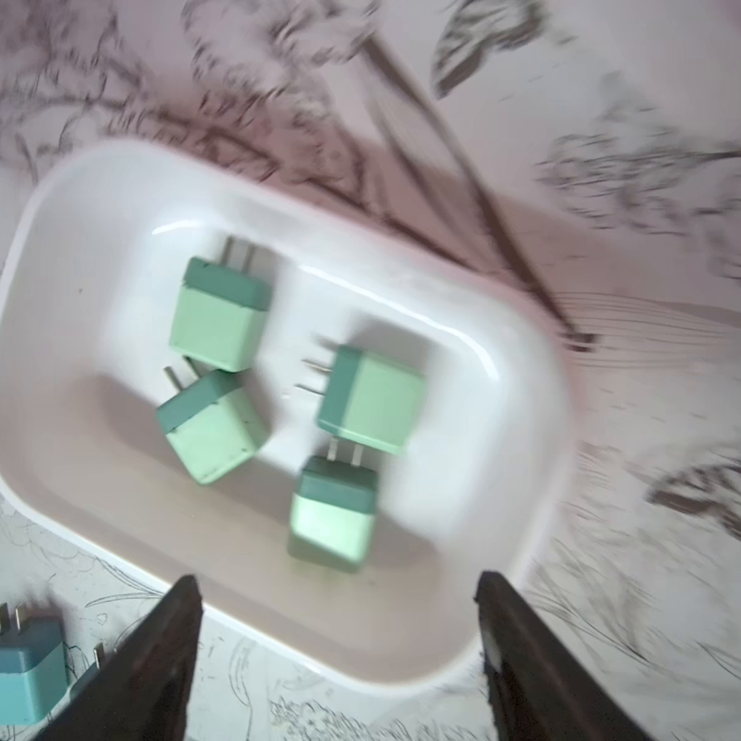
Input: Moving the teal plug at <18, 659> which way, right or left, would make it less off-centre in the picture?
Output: right
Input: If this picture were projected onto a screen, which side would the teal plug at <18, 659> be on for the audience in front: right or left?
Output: left
